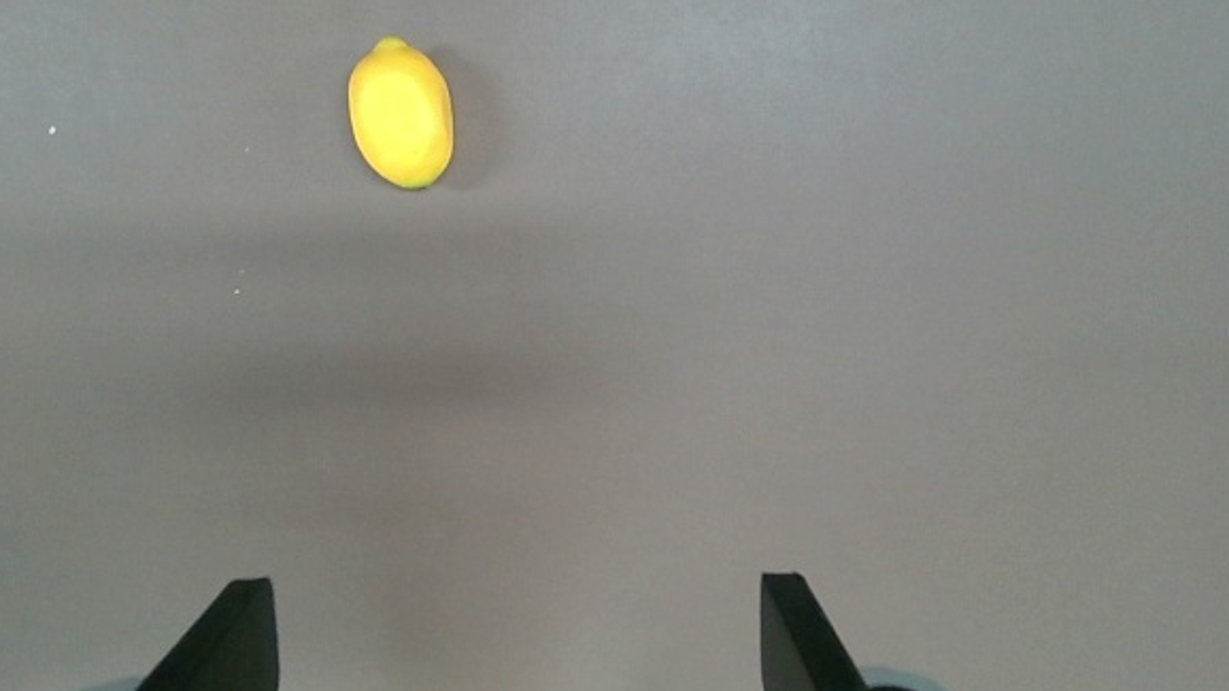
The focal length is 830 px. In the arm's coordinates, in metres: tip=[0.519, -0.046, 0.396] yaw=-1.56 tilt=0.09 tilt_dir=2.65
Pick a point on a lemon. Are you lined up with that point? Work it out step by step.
Lemon: pixel (400, 94)
Going straight down, the gripper lands at: (576, 265)
Offset right in the picture ≈ -0.101 m
Offset up in the picture ≈ 0.112 m
Picture right, in the arm's axes = (cos(yaw), sin(yaw)) = (cos(-1.56), sin(-1.56)) = (0.011, -1.000)
Picture up, in the arm's axes = (-sin(yaw), cos(yaw)) = (1.000, 0.011)
Move = offset right × picture right + offset up × picture up = -0.101 × (0.011, -1.000) + 0.112 × (1.000, 0.011) = (0.111, 0.102) m
Target = tip + move = (0.519, -0.046) + (0.111, 0.102) = (0.630, 0.056) m
Distance to move = √(0.111² + 0.102²) = 0.151 m
Lined up (within 0.02 m)? 0.151 ≥ 0.02, so no
